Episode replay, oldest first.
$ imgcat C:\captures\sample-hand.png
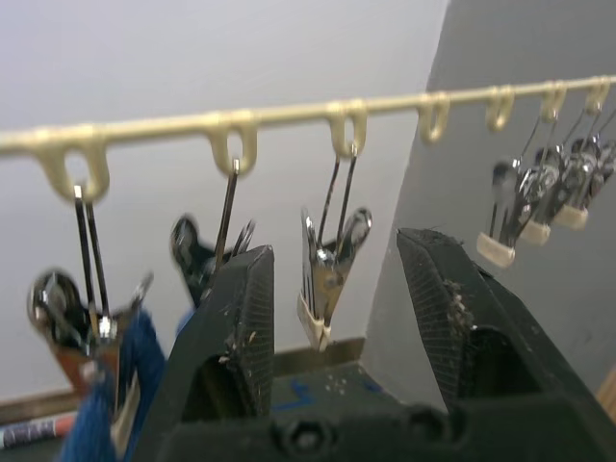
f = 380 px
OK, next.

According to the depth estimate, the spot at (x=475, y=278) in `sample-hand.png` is 7.5 centimetres from the camera.
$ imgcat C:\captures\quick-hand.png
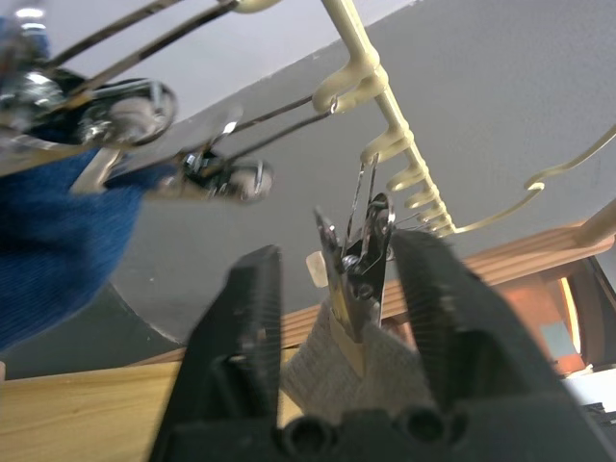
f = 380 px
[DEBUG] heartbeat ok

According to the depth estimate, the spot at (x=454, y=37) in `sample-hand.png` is 77.5 centimetres from the camera.
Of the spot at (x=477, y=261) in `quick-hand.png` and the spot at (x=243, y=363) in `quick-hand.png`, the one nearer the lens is the spot at (x=243, y=363) in `quick-hand.png`.
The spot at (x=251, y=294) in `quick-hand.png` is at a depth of 8.0 centimetres.
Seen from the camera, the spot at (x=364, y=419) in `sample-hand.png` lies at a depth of 5.6 centimetres.
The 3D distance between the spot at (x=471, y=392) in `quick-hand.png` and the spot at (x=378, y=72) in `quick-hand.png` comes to 12.0 centimetres.
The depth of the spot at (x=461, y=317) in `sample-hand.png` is 6.8 centimetres.
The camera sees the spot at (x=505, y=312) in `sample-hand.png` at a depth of 6.8 centimetres.
